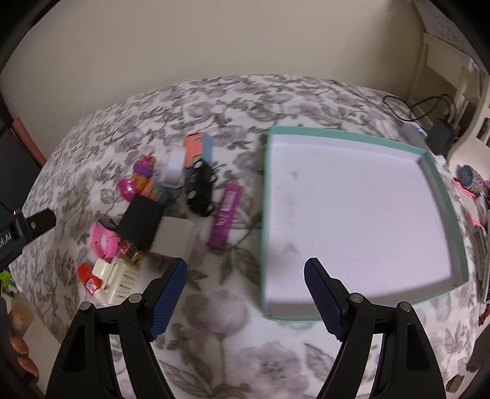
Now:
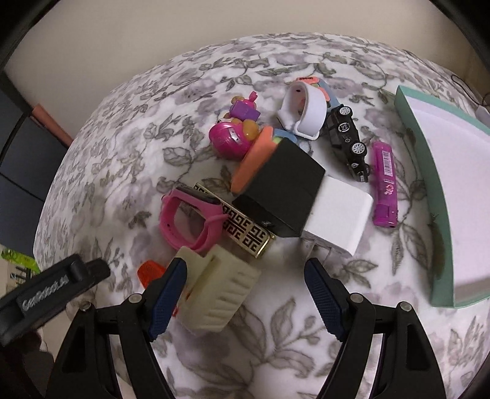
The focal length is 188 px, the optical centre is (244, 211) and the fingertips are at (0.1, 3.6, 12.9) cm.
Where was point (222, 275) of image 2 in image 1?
[119, 273]
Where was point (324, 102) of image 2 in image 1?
[183, 160]
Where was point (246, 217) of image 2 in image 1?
[128, 239]
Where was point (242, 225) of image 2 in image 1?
[126, 244]
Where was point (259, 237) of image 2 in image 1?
[133, 251]
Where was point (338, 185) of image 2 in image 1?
[172, 220]
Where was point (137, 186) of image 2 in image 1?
[84, 215]
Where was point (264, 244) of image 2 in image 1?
[136, 255]
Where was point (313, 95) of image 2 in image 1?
[173, 156]
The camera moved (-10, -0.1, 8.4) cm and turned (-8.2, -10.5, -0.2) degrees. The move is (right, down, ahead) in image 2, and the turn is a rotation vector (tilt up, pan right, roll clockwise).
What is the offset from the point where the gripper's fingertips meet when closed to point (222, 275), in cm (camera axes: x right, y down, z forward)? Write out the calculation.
In image 1: (119, 273)
Lens distortion: too large to triangulate
Estimated depth ≈ 10.5 cm
Right of the camera ≈ -1.3 cm
Down from the camera ≈ 3.8 cm
Offset = (right, down, depth) - fingertips = (-1.3, 3.8, 10.5) - (0.1, 3.6, 12.9) = (-1.4, 0.2, -2.4) cm
Between the fingers? yes
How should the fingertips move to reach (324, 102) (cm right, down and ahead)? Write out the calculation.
In image 1: (183, 160)
Lens distortion: too large to triangulate
Estimated depth ≈ 12.5 cm
Right of the camera ≈ 6.6 cm
Down from the camera ≈ -8.9 cm
Offset = (right, down, depth) - fingertips = (6.6, -8.9, 12.5) - (0.1, 3.6, 12.9) = (6.5, -12.5, -0.4) cm
Between the fingers? no
